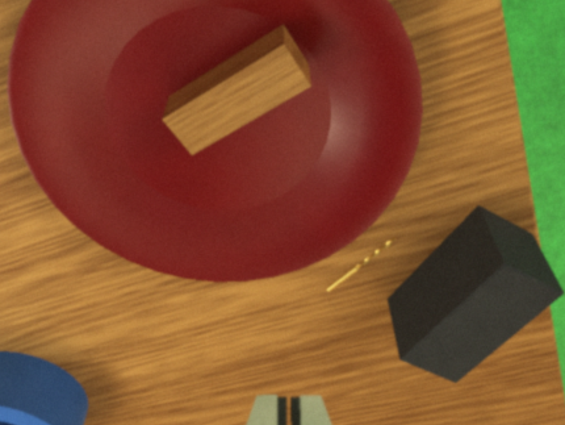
Operator: the surface at (21,411) or the surface at (167,98) nearer to camera
Robot: That would be the surface at (167,98).
Operator: What distance is the plate at (176,30) from the camera at (millimetres)?
Robot: It's about 314 millimetres away.
Operator: How far is the block at (238,91) from me, looking through this camera (millimetres)?
Robot: Roughly 305 millimetres.
Operator: What's nearer the camera in this picture, the surface at (175,201) or the surface at (528,48)?
Robot: Should be the surface at (175,201).
Operator: Find the distance between the surface at (421,263) and the camera. I need it in millimetres.
Robot: Its depth is about 415 millimetres.
